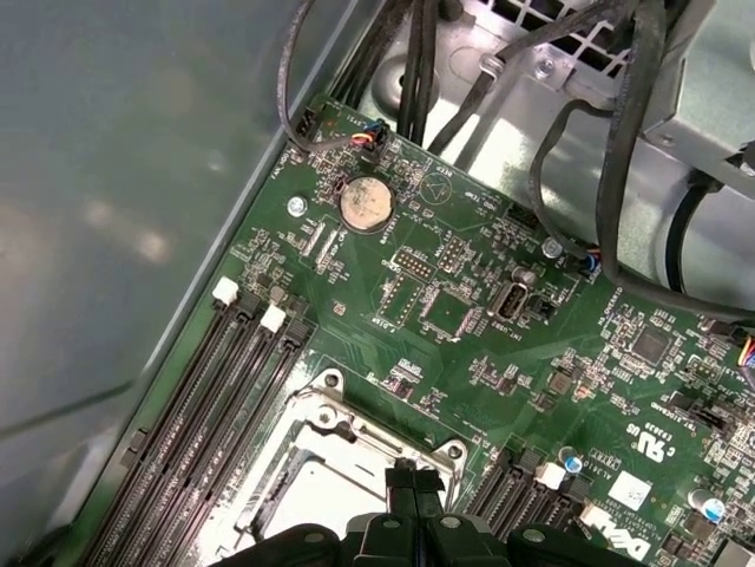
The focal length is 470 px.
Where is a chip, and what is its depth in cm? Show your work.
Pixel: (651, 345)
Opposite edges: (644, 358), (659, 331)
Size in the image = sqrt((659 - 644)**2 + (358 - 331)**2) = 31 px
Actual size ~ 1.2 cm
Depth = focal length * actual size / size in the image = 470 * 1.2 / 31 = 18.2 cm
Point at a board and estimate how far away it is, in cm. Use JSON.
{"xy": [580, 369], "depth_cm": 18.0}
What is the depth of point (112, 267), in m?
0.127
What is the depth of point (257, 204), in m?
0.186
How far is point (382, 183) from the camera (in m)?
0.178
